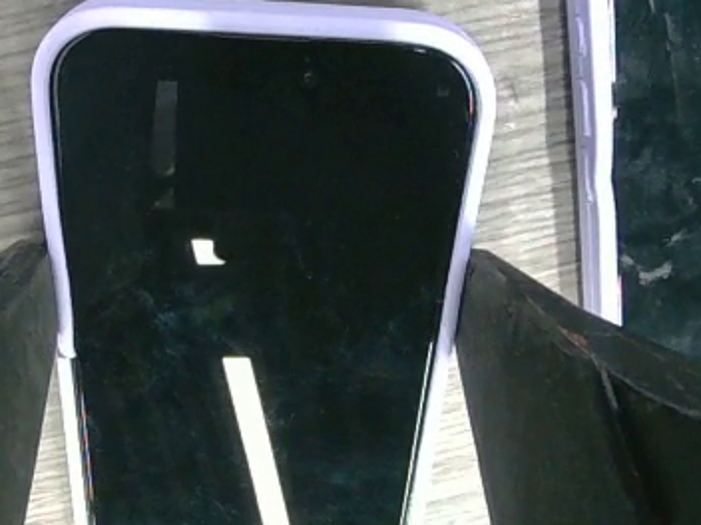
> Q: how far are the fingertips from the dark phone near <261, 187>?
About 2.4 cm from the dark phone near <261, 187>.
